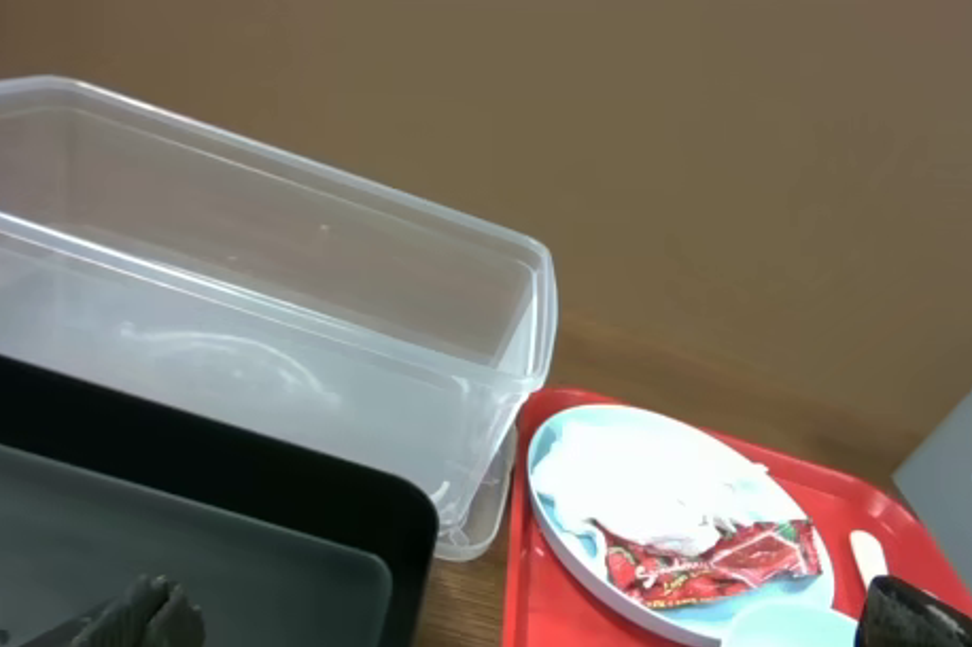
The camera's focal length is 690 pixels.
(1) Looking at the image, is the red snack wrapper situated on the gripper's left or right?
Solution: Right.
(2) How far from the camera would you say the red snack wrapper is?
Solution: About 14.6 in.
